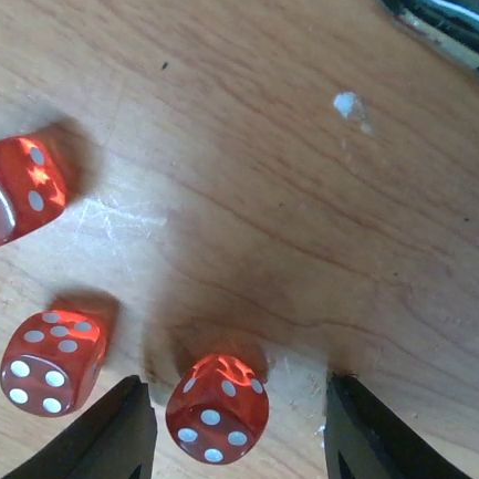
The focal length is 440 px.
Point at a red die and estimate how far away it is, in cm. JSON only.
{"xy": [217, 406], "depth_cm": 8.1}
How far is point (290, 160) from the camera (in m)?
0.078
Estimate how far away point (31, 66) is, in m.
0.076
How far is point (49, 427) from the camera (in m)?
0.110
